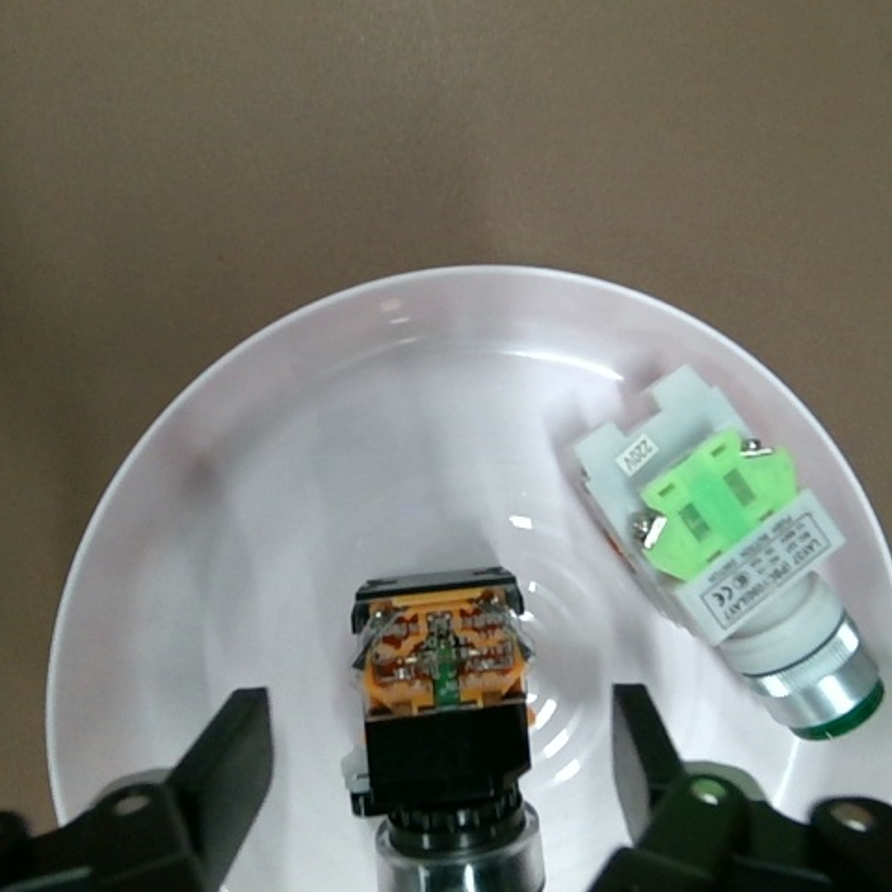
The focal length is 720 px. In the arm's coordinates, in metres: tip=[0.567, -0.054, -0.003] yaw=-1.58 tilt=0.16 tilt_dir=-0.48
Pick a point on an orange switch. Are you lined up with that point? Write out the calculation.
Orange switch: pixel (439, 668)
Going straight down, the gripper lands at: (440, 710)
Offset right in the picture ≈ -0.001 m
Offset up in the picture ≈ 0.015 m
Picture right, in the arm's axes = (cos(yaw), sin(yaw)) = (cos(-1.58), sin(-1.58)) = (-0.009, -1.000)
Picture up, in the arm's axes = (-sin(yaw), cos(yaw)) = (1.000, -0.009)
Move = offset right × picture right + offset up × picture up = -0.001 × (-0.009, -1.000) + 0.015 × (1.000, -0.009) = (0.015, 0.001) m
Goal = tip + move = (0.567, -0.054) + (0.015, 0.001) = (0.582, -0.053) m
Length of the move = √(0.015² + 0.001²) = 0.015 m
Lined up (within 0.02 m)? 0.015 < 0.02, so yes
